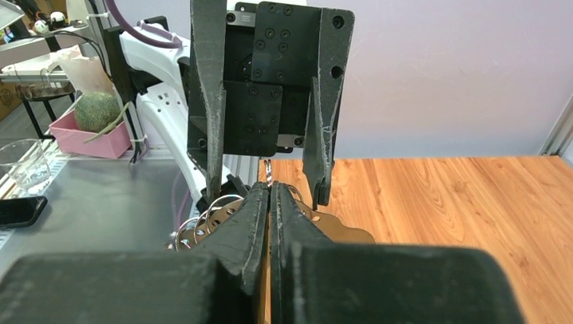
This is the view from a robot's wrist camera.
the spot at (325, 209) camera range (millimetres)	697
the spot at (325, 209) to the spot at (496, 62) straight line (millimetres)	481
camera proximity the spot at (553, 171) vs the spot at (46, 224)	spot at (46, 224)
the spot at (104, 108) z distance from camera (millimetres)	788
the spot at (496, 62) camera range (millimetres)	737
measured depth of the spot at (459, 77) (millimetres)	756
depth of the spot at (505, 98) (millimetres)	789
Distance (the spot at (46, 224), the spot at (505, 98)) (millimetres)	1013
